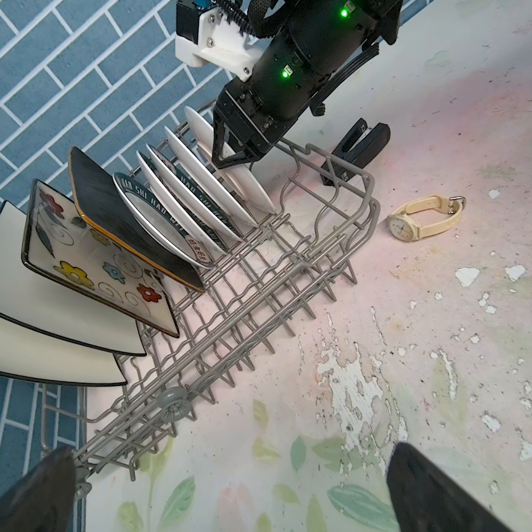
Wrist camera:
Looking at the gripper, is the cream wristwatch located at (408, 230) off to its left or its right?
Right.
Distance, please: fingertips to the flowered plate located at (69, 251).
34.5 centimetres.
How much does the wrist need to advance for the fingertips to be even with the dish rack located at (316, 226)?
33.5 centimetres.
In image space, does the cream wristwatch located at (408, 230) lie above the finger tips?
Yes.
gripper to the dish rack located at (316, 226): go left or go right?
Right.
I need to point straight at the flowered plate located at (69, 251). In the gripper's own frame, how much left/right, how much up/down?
Left by 19.1 centimetres / down by 6.7 centimetres.
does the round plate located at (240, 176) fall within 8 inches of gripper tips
No.
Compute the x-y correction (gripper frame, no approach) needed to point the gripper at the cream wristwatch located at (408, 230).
Right by 19.1 centimetres / down by 3.5 centimetres.
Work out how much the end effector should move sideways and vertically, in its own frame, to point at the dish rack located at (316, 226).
Right by 11.1 centimetres / down by 5.7 centimetres.
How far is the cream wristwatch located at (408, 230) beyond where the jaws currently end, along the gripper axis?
26.3 centimetres.
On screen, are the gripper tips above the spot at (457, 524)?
Yes.
